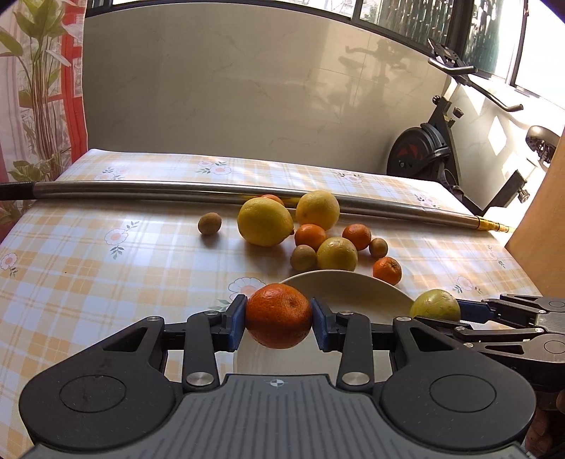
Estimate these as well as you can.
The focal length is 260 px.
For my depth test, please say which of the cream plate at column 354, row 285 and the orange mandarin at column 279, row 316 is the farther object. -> the cream plate
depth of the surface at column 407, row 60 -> roughly 117.1 cm
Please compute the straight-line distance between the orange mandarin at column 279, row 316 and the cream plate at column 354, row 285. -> roughly 16.1 cm
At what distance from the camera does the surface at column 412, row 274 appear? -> roughly 32.1 cm
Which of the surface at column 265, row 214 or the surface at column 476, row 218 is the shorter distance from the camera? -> the surface at column 265, row 214
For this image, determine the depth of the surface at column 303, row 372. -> roughly 19.7 cm
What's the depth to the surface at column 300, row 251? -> roughly 28.5 cm
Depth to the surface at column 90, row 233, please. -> roughly 27.7 cm
